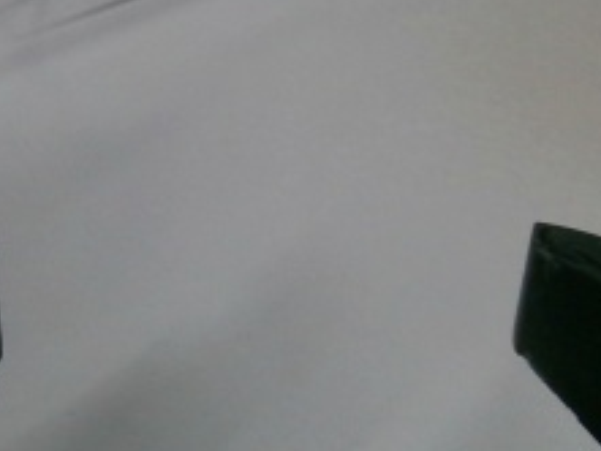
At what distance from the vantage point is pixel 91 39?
8.12 inches

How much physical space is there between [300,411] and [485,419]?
4.6cm

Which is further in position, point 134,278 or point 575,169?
point 575,169

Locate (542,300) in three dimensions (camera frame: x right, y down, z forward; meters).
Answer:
(0.034, 0.011, 0.093)

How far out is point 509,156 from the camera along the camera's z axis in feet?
0.709

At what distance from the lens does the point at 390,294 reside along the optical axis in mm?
170

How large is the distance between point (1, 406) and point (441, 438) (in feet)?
0.340

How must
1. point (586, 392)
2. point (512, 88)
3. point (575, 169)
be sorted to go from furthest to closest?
1. point (512, 88)
2. point (575, 169)
3. point (586, 392)

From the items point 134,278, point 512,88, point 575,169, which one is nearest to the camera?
point 134,278

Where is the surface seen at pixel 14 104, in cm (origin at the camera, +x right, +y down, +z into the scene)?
(-9.3, -4.0, 17.9)

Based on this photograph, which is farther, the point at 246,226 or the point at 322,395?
the point at 246,226

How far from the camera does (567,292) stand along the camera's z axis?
0.089m

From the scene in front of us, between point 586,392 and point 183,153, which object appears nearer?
point 586,392

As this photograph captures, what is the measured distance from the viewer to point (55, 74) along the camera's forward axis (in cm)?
19.2

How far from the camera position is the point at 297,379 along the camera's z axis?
14.8 centimetres

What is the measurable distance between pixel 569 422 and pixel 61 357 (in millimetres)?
127

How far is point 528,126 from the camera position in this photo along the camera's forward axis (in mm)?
229

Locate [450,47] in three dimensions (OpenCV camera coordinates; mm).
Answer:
(58, -71, 249)

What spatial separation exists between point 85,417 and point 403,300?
0.295 feet

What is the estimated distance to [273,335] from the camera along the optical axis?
154 millimetres

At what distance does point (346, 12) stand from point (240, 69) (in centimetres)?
6.2

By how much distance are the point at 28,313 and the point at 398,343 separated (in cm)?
9.6

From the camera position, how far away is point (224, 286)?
15.9 centimetres
